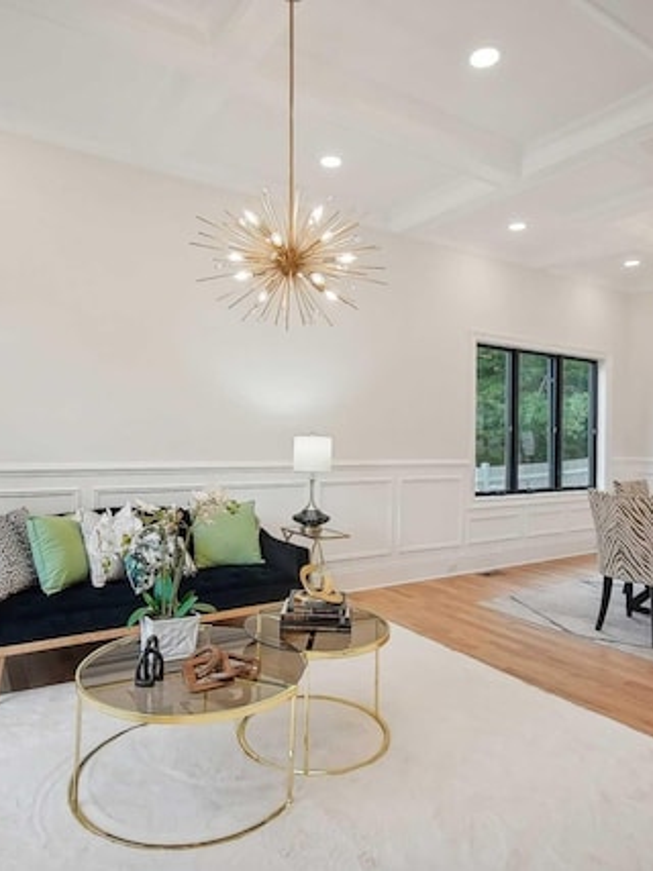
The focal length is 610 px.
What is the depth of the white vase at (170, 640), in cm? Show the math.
Endpoints: (139, 637), (198, 637)
Physical span ≈ 23.2 cm
Span in the image = 198 − 139 = 59 px
Distance from the camera = focal length × physical span / span in the image = 610 × 23.2 / 59 = 239.9 cm
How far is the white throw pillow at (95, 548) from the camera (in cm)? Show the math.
Endpoints: (93, 510), (102, 587)
Physical span ≈ 30.2 cm
Span in the image = √((102 − 93)² + (587 − 510)²) = 78 px
Distance from the camera = focal length × physical span / span in the image = 610 × 30.2 / 78 = 236.2 cm
